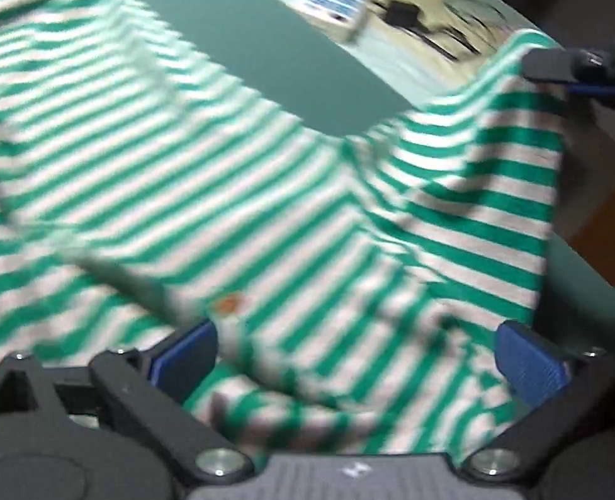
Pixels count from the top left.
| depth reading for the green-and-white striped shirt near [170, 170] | 26.4 cm |
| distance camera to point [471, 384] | 21.8 cm |
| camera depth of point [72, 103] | 27.6 cm |
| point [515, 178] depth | 23.4 cm |
